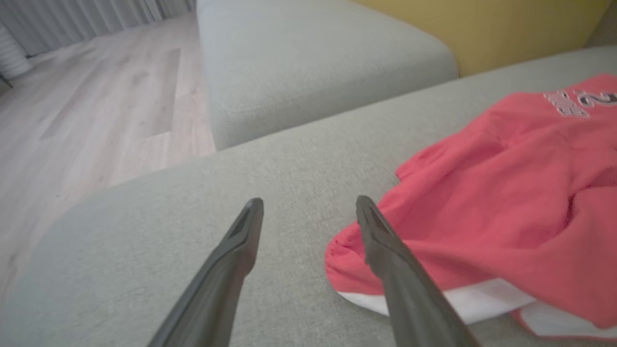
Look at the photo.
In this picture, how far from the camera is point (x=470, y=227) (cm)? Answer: I'd estimate 15.2 cm.
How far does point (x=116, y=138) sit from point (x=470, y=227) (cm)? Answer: Around 134.7 cm, point to point.
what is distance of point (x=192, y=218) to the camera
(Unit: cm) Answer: Approximately 22.7 cm.
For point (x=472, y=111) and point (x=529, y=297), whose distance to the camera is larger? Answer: Point (x=472, y=111) lies farther out.
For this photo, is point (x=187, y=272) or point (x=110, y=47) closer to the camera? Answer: point (x=187, y=272)
